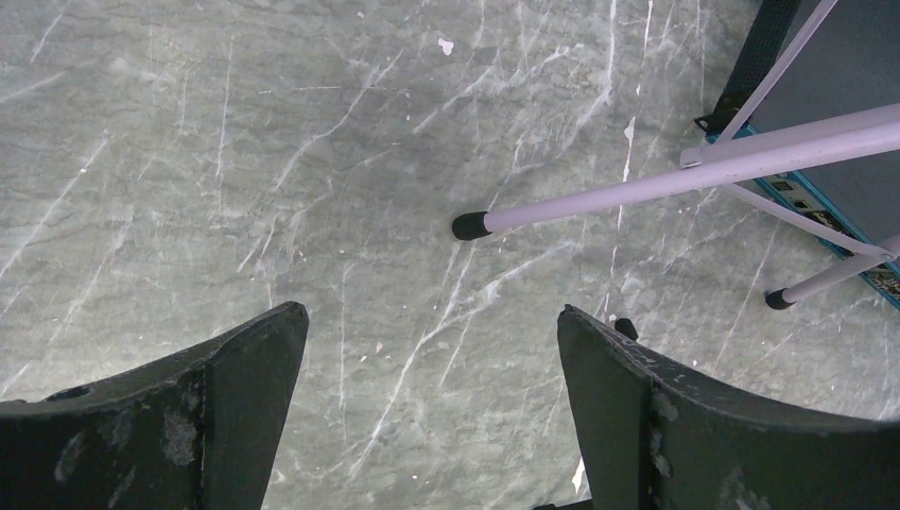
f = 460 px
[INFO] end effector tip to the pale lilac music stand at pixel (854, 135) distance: 8.5 inches.
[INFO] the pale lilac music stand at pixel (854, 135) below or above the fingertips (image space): Above.
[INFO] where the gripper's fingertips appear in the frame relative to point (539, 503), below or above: Above.
